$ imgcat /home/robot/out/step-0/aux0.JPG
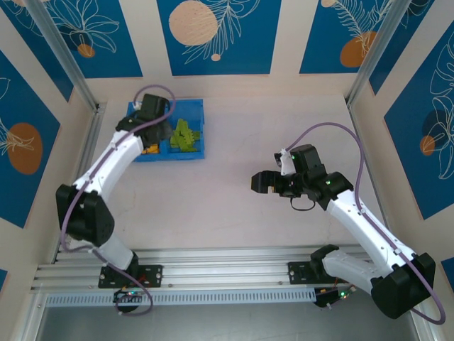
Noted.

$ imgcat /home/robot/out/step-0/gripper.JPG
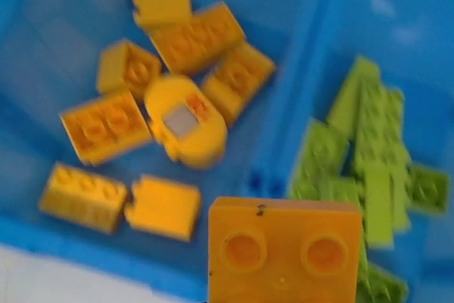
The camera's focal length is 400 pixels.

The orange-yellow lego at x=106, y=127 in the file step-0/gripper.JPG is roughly 4.7 centimeters across.
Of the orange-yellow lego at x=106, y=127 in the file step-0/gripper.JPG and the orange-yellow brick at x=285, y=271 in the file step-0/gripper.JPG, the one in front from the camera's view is the orange-yellow brick.
